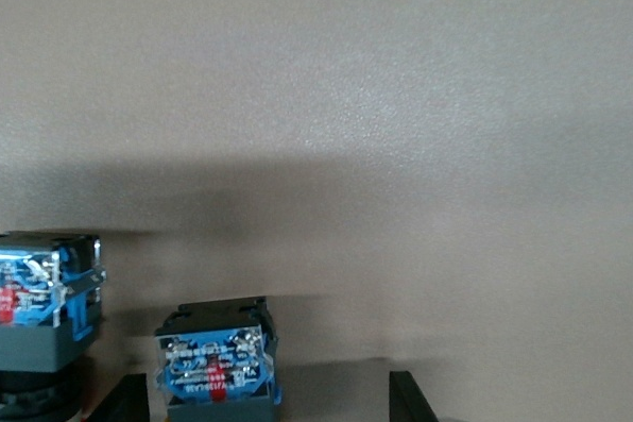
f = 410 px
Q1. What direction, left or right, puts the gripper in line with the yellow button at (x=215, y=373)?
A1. Left.

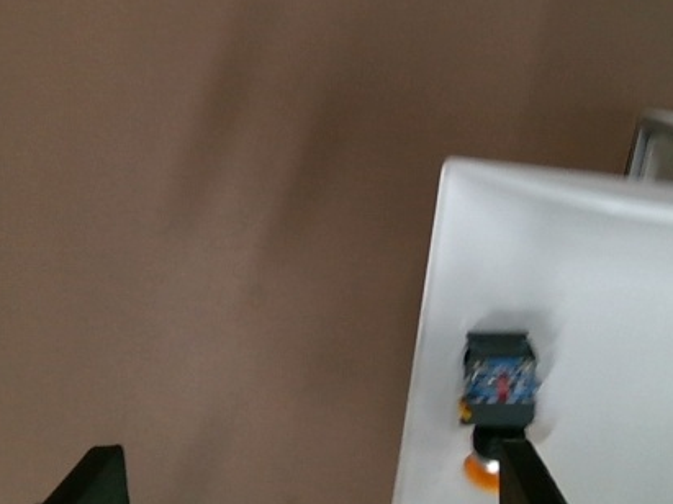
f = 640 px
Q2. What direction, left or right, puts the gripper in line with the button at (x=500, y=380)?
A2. Right.

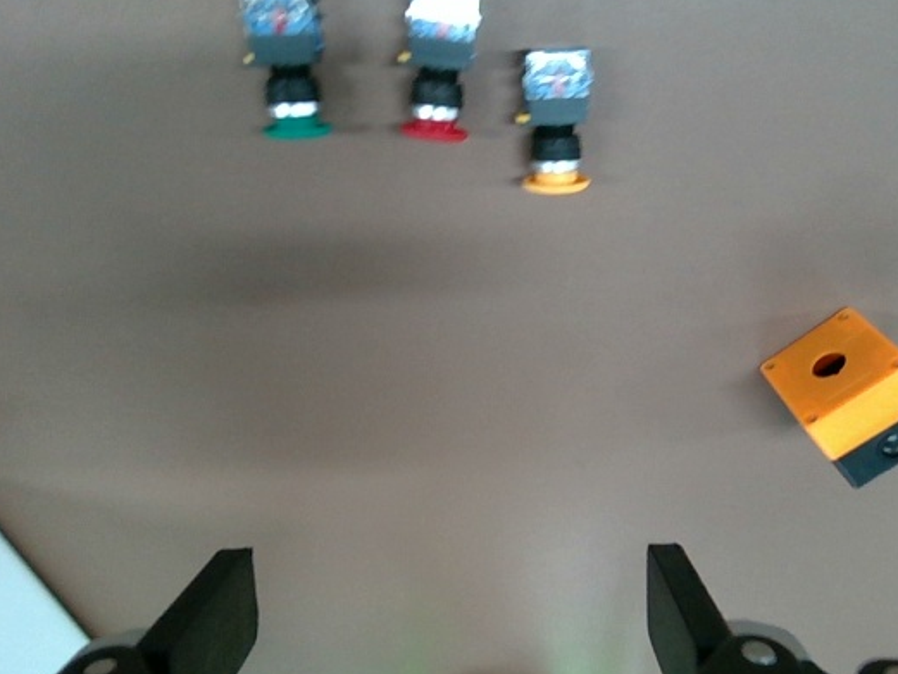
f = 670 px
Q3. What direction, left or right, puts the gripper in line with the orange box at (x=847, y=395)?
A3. Right.

